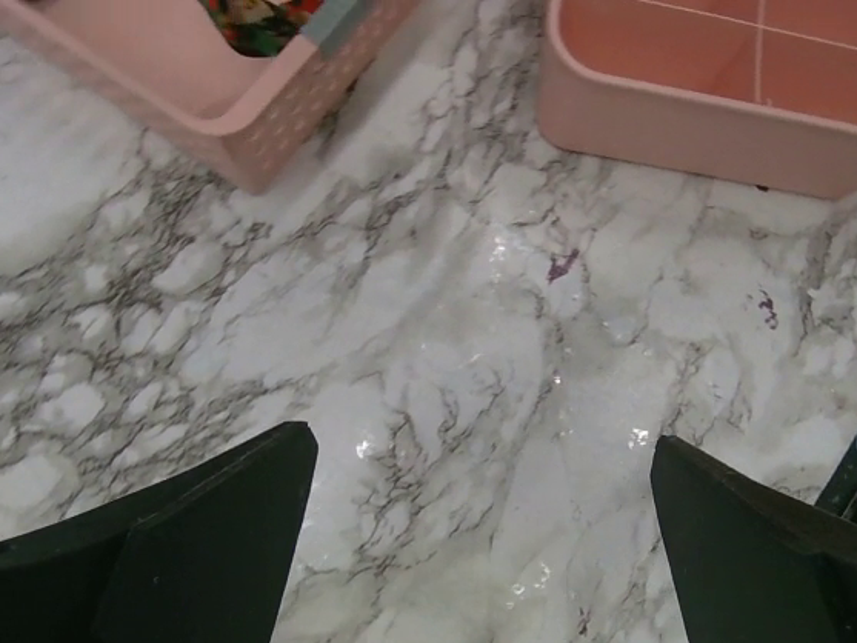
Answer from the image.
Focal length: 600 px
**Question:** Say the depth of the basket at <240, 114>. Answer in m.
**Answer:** 0.259

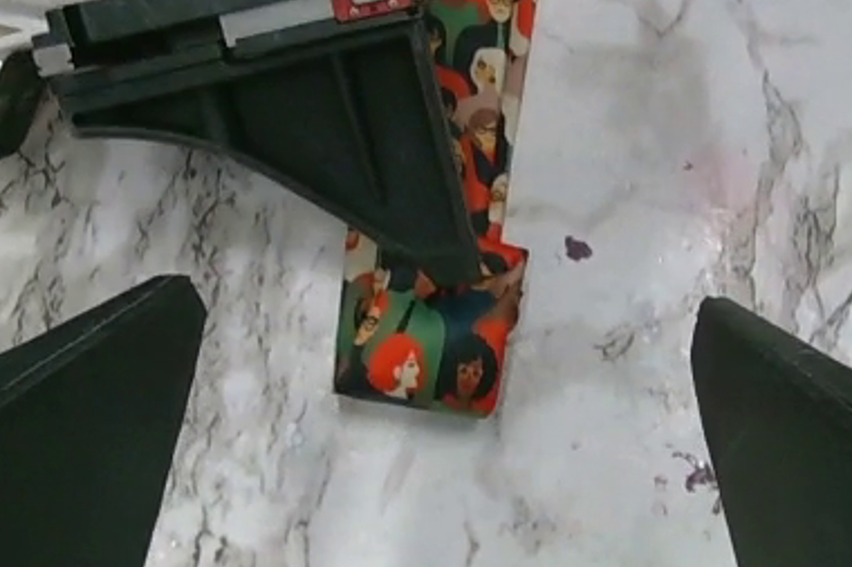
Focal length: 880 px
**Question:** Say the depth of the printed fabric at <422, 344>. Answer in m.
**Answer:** 0.254

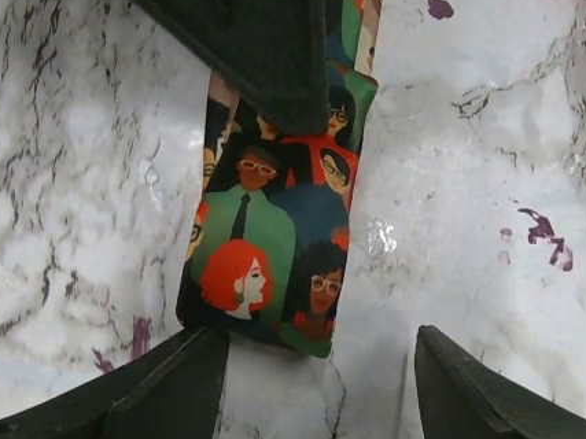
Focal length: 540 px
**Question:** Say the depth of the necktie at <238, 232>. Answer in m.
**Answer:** 0.129

